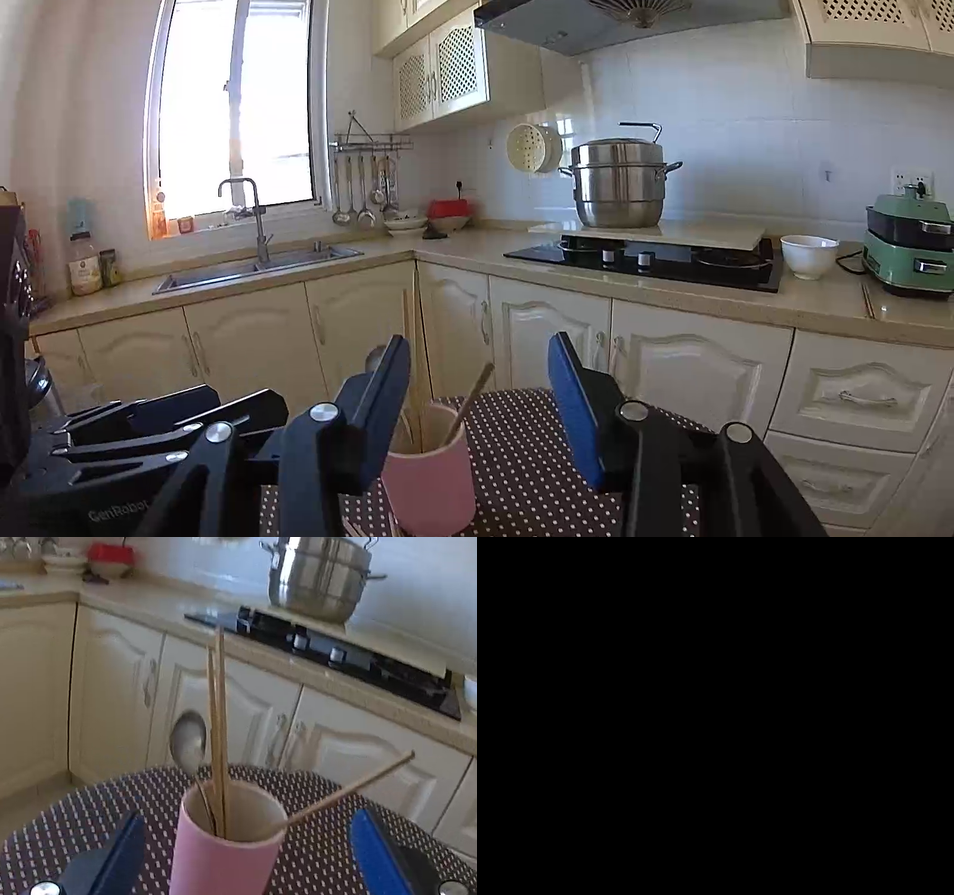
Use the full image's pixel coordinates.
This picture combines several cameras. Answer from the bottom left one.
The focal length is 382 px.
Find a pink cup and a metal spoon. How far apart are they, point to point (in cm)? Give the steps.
Pink cup: pixel (223, 865), depth ≈ 25.3 cm
Metal spoon: pixel (188, 740), depth ≈ 28.0 cm
Difference in the image plane ≈ 9.0 cm
Depth difference = 28.0 - 25.3 = 2.7 cm
Distance = sqrt(difference in the image plane^2 + depth difference^2) = sqrt(9.0^2 + 2.7^2) = 9.4 cm
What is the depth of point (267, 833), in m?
0.291
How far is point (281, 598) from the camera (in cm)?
103.5
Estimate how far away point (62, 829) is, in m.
0.347
